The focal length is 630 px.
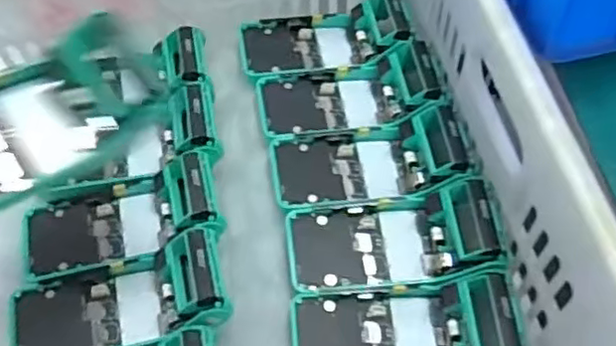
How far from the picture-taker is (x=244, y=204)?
57.1 centimetres

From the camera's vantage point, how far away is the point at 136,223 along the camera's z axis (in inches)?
22.53

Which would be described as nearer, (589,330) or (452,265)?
(589,330)

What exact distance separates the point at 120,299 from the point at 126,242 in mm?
58

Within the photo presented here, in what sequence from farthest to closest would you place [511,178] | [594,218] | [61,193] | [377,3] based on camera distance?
[377,3]
[61,193]
[511,178]
[594,218]

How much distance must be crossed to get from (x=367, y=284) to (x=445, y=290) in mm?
62

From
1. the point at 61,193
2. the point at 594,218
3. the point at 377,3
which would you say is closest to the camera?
the point at 594,218

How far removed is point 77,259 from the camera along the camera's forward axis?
1.792 ft

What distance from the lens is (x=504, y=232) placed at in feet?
1.63

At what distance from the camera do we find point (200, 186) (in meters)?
0.53

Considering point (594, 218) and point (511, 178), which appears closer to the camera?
point (594, 218)

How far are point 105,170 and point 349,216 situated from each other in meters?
0.23

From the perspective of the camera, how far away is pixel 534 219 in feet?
1.48

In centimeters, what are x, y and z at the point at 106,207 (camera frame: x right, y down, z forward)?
(-18.2, 3.1, 57.1)

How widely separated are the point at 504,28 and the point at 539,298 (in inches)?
7.86

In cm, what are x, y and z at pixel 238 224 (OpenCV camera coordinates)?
(-6.2, 4.6, 56.3)

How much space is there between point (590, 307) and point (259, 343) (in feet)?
0.81

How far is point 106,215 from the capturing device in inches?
22.36

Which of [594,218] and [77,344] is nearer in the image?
[594,218]

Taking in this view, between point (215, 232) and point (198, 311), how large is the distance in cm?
7.0

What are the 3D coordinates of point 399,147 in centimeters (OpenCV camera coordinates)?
(8.4, -2.3, 58.1)

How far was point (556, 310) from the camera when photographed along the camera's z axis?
0.45 meters

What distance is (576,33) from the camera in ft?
1.62
